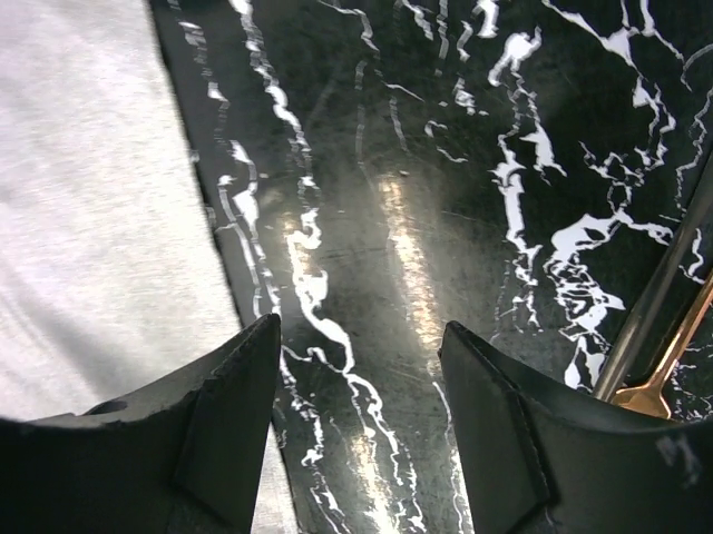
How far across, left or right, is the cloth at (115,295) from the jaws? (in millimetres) It comes to 189 mm left.
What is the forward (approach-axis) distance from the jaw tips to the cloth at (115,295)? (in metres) 0.123 m or so.
